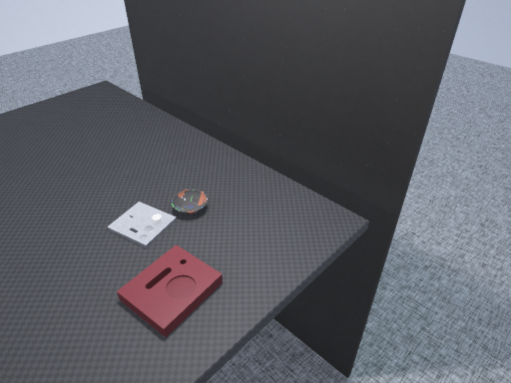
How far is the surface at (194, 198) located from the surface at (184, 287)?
0.272 metres

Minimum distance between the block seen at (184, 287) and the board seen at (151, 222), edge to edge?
0.061 metres

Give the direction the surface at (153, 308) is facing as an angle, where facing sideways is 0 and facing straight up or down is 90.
90 deg

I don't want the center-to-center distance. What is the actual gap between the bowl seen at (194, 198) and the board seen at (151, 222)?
0.014 metres

